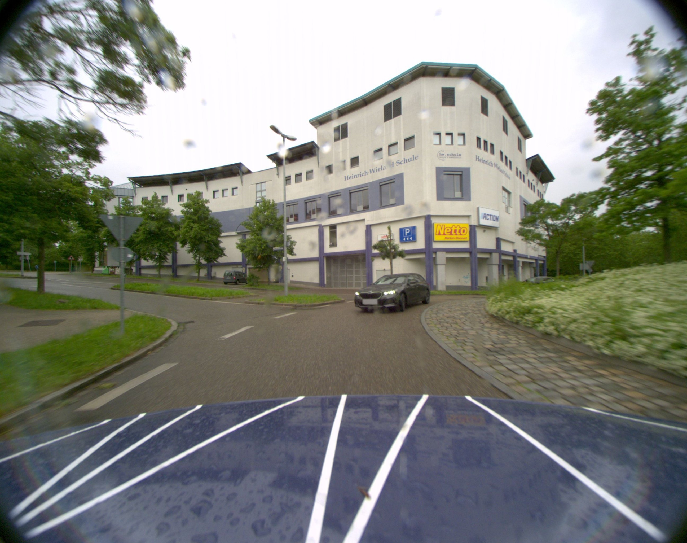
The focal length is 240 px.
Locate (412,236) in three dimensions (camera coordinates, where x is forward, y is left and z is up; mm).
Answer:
(25840, -7270, 4073)

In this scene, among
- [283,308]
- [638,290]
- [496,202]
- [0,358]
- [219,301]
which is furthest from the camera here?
[496,202]

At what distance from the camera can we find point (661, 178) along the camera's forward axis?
8.44m

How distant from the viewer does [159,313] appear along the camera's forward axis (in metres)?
11.5

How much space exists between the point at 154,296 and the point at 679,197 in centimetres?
2604

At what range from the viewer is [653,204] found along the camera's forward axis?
8413 mm

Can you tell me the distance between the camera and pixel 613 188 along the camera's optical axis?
908 cm

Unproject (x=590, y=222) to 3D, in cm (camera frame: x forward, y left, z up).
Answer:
(1979, -2014, 427)

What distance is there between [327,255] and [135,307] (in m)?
21.6

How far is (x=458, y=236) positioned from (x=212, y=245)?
31.9 metres

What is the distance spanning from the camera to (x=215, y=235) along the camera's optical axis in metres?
34.2

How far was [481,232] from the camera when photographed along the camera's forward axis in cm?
2621

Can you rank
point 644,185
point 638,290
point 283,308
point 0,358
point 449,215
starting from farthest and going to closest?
1. point 449,215
2. point 283,308
3. point 644,185
4. point 638,290
5. point 0,358

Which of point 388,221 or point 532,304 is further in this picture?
point 388,221

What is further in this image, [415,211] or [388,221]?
[388,221]

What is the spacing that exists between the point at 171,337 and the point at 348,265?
2712 centimetres

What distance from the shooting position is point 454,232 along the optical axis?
2511cm

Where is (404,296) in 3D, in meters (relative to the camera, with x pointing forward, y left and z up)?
(9.35, -2.29, -0.85)

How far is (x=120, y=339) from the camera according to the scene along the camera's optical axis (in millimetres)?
5990

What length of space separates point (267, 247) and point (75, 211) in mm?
14304

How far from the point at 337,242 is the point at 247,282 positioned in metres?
13.6

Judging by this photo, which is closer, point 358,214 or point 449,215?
point 449,215

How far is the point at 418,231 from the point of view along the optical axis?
25.6 m
